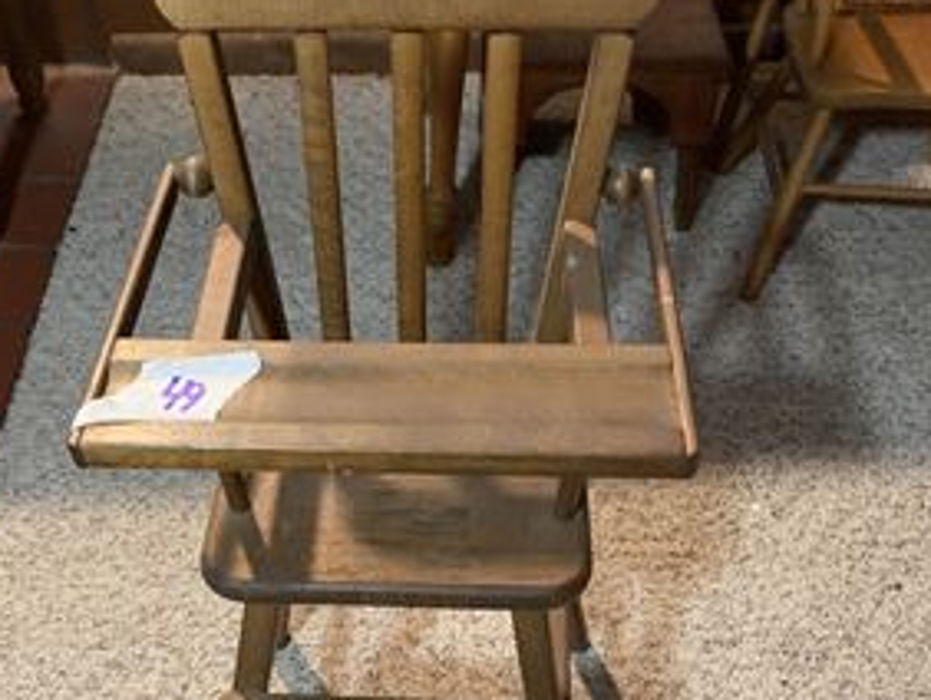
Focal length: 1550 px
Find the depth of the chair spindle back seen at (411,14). 31.0 inches.
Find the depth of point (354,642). 43.5 inches.
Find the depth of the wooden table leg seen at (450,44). 47.8 inches.
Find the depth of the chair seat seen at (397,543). 33.3 inches.
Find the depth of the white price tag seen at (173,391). 27.0 inches.
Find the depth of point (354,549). 33.1 inches.
